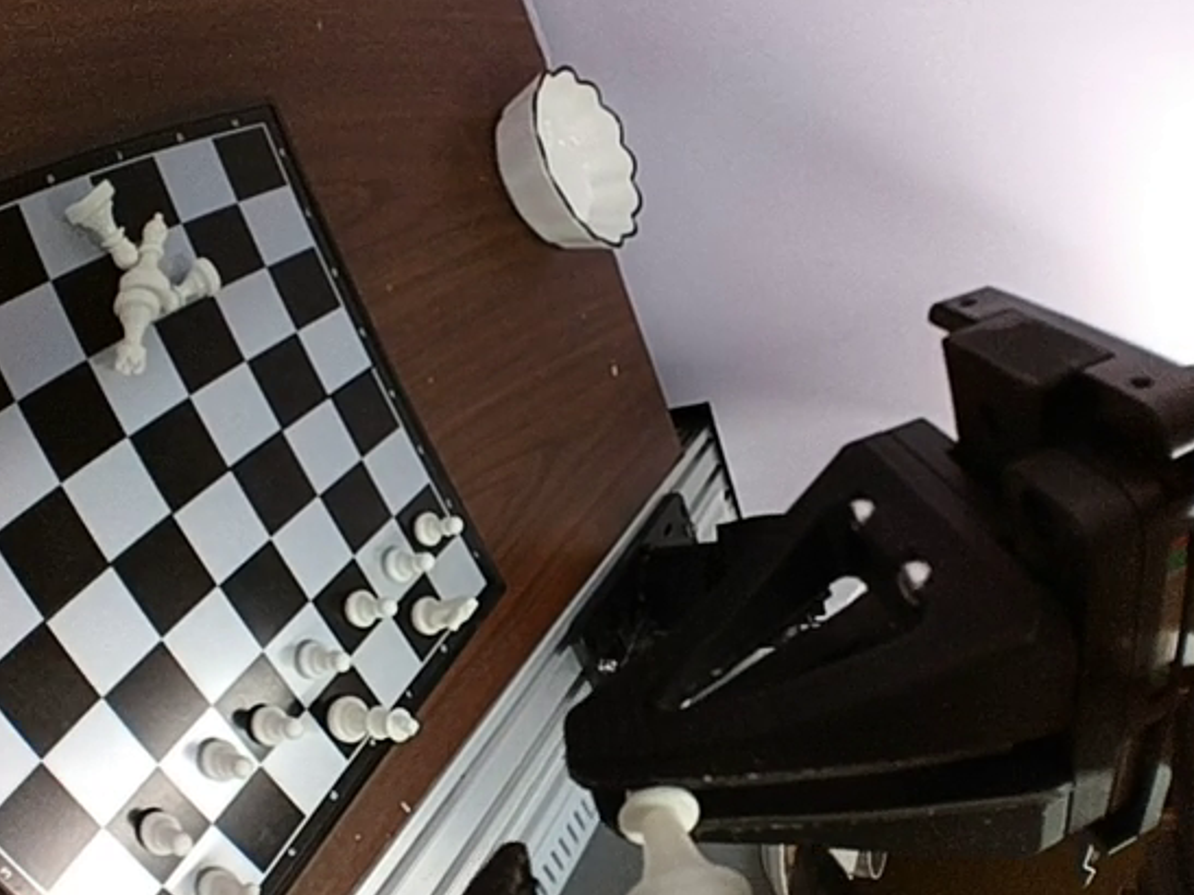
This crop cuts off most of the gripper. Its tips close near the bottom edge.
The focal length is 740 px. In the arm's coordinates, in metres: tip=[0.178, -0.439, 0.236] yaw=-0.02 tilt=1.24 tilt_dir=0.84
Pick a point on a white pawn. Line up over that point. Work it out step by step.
White pawn: pixel (164, 837)
Where the gripper would land: (665, 877)
Offset right in the picture ≈ 0.022 m (measured in the arm's xy plane; from this camera angle, the point appears left of the landing spot)
Offset up in the picture ≈ -0.023 m (measured in the arm's xy plane; from this camera angle, the point appears above the landing spot)
Picture right, in the arm's axes = (cos(yaw), sin(yaw)) = (cos(-0.02), sin(-0.02)) = (1.000, -0.020)
Picture up, in the arm's axes = (-sin(yaw), cos(yaw)) = (0.020, 1.000)
Move = offset right × picture right + offset up × picture up = 0.022 × (1.000, -0.020) + (-0.023) × (0.020, 1.000) = (0.022, -0.023) m
Goal = tip + move = (0.178, -0.439) + (0.022, -0.023) = (0.200, -0.462) m
Distance to move = √(0.022² + (-0.023)²) = 0.032 m
Lined up already (within 0.02 m)? 0.032 ≥ 0.02, so no
